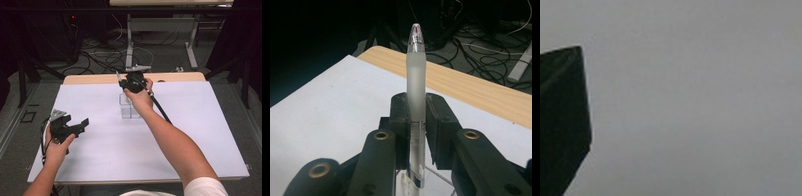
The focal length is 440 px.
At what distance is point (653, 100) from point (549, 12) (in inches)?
3.19

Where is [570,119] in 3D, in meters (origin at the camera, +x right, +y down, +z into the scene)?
(-0.019, 0.004, 0.090)

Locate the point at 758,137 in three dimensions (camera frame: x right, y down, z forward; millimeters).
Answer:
(44, 19, 213)

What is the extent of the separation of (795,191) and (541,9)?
0.549 feet

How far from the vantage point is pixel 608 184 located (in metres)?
0.196

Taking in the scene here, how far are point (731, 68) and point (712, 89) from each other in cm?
1.8

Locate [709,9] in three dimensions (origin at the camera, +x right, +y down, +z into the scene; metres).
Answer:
(0.024, -0.055, 0.264)

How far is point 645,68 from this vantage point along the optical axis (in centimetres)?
23.3

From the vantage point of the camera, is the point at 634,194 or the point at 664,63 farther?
the point at 664,63

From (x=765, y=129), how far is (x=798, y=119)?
2.1 centimetres

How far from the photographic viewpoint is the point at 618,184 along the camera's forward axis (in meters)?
0.196

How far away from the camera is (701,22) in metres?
0.257

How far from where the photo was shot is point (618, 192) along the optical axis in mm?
194

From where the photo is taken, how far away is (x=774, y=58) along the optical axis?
0.244 metres

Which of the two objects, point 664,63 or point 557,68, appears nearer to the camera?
point 557,68

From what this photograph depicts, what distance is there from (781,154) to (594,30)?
0.395 ft

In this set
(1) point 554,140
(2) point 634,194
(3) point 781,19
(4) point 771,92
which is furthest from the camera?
(3) point 781,19

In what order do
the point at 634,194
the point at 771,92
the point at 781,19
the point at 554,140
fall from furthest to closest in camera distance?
1. the point at 781,19
2. the point at 771,92
3. the point at 634,194
4. the point at 554,140

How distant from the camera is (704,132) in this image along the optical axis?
213mm

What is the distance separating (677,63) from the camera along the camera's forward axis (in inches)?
9.34

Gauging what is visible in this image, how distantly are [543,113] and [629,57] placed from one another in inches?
6.23

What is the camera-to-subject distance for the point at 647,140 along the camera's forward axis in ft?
0.685

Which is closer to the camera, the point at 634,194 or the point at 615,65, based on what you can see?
the point at 634,194
